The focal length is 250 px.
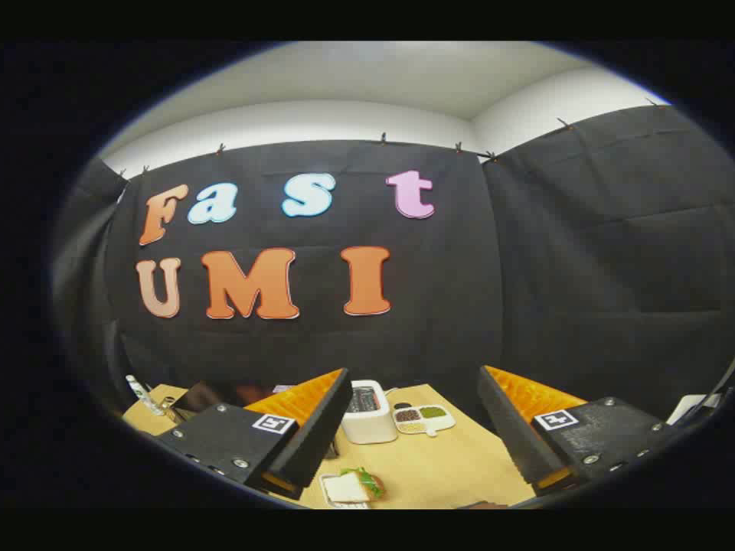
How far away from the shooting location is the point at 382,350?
86.2 cm

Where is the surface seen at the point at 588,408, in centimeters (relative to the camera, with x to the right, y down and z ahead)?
(8.1, 5.9, 5.3)

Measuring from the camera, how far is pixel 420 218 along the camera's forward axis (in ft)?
3.087

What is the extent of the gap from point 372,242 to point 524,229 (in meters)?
0.625

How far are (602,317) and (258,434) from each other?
0.926 m

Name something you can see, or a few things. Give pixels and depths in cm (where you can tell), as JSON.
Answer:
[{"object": "wooden table", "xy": [445, 466], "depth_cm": 37.3}, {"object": "small white toaster oven", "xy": [370, 414], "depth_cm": 47.9}, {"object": "white divided dish", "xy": [424, 420], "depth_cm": 59.1}, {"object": "small bottle", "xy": [142, 392]}]

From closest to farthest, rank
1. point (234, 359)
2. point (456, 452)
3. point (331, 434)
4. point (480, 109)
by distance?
1. point (331, 434)
2. point (456, 452)
3. point (234, 359)
4. point (480, 109)

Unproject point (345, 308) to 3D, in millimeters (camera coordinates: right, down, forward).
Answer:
(-78, 131, 861)

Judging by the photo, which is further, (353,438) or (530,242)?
(530,242)

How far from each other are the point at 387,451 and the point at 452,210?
995 millimetres

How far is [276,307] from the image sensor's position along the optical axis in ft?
2.712

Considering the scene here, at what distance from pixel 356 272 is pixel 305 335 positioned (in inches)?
12.17

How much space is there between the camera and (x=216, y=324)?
78.4 cm

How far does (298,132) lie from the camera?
146.0 centimetres

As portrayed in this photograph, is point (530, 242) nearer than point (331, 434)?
No

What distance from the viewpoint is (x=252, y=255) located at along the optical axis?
835 millimetres

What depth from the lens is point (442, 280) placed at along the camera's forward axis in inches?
36.17

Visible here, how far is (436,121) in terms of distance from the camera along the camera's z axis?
66.40 inches
